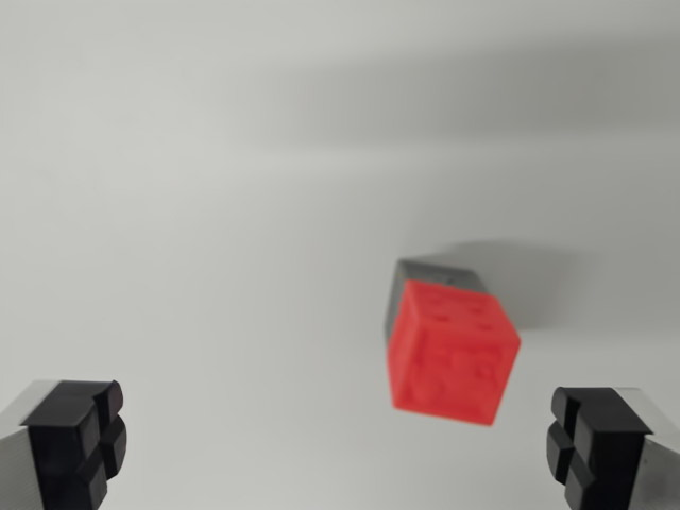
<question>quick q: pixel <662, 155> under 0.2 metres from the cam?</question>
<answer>No</answer>
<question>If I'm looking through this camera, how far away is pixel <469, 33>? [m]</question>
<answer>0.326 metres</answer>
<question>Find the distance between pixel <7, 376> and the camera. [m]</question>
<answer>0.403 metres</answer>
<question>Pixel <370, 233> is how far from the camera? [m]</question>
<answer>0.365 metres</answer>
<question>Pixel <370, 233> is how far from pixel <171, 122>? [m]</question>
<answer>0.147 metres</answer>
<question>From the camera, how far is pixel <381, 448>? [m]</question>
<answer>0.418 metres</answer>
